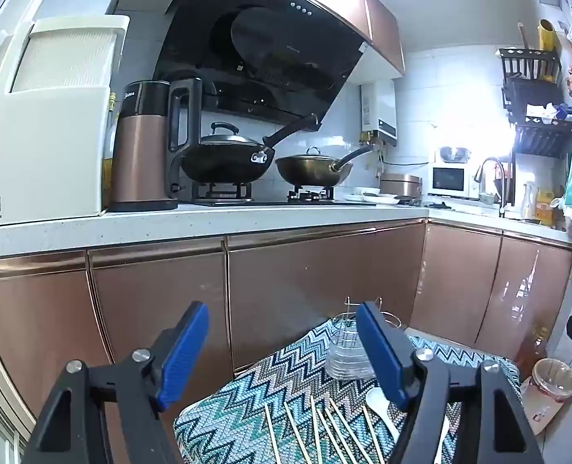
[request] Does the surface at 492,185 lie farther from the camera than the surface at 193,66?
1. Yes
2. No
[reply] 1
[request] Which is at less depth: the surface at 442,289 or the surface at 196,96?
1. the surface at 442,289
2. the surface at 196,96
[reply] 2
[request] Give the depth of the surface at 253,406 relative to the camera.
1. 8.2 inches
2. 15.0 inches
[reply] 2
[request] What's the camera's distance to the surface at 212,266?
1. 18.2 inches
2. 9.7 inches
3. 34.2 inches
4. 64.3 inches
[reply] 1
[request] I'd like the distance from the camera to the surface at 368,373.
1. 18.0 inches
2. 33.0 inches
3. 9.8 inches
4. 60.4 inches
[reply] 1
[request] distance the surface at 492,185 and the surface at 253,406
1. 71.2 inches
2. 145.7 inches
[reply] 1
